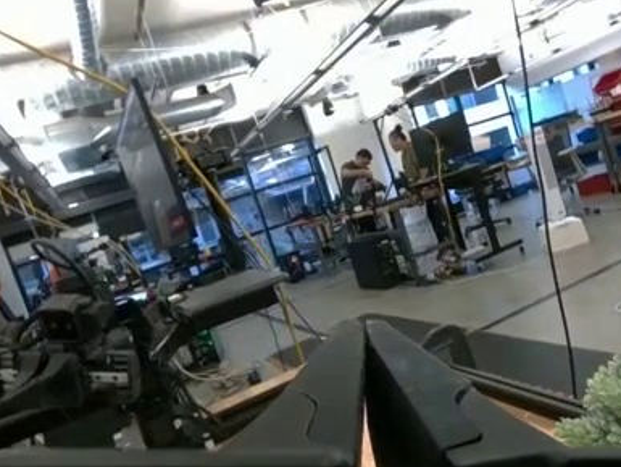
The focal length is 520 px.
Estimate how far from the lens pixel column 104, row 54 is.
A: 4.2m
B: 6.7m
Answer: A
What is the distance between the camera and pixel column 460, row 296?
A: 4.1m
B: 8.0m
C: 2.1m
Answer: A
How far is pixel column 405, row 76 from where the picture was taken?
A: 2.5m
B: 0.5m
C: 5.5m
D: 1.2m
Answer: C
